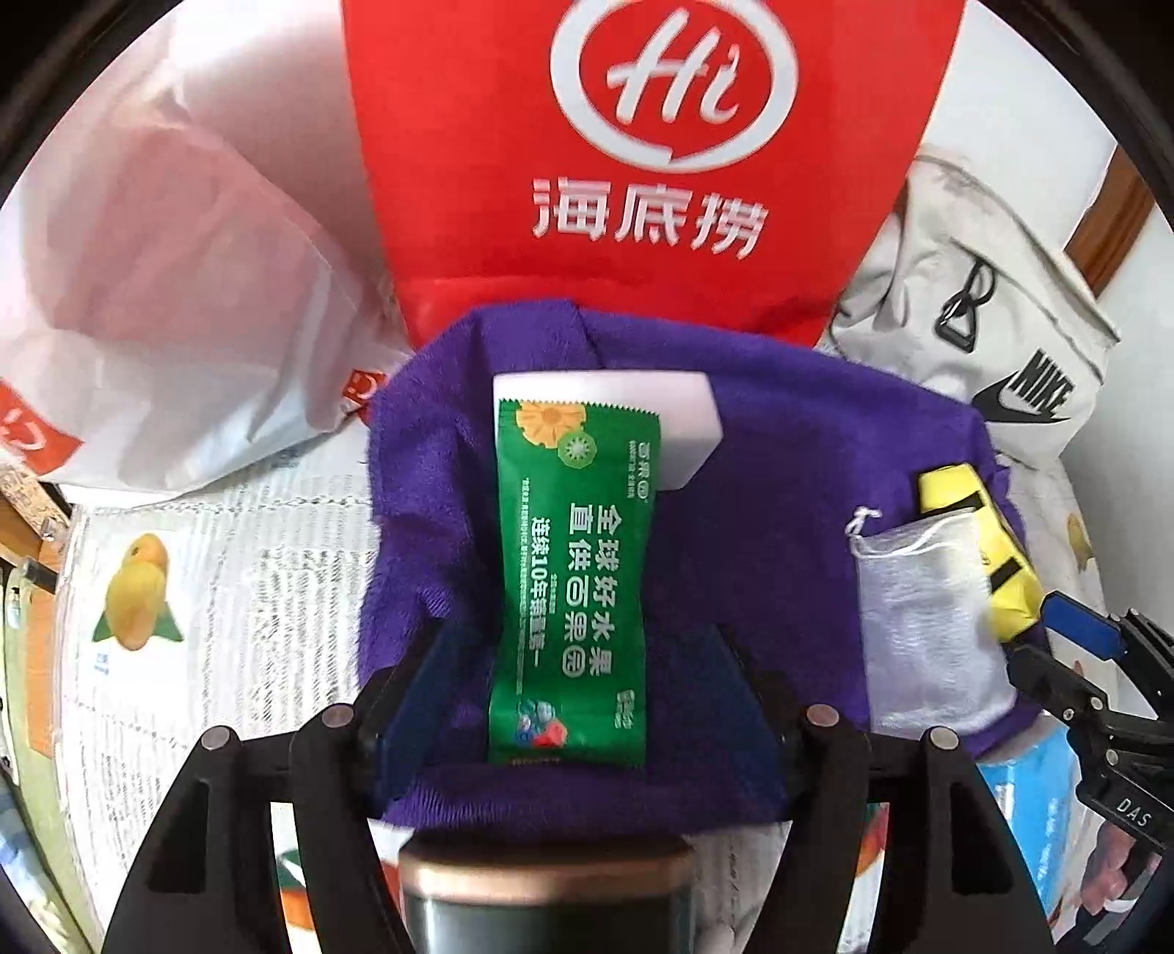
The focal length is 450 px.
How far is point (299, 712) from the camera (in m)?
0.143
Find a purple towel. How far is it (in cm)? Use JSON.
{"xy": [748, 551], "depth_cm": 18.9}
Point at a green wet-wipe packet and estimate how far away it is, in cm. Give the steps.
Position in the image: (577, 468)
Edge pixels: (505, 581), (640, 587)
Apparent size = √((640 − 505)² + (587 − 581)²) = 135 px
Physical size ≈ 4.5 cm
Distance = focal length × physical size ÷ apparent size = 450 × 4.5 ÷ 135 = 15.0 cm
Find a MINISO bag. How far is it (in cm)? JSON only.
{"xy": [242, 296], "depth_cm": 11.9}
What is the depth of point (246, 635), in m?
0.152
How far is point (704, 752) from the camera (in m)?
0.147
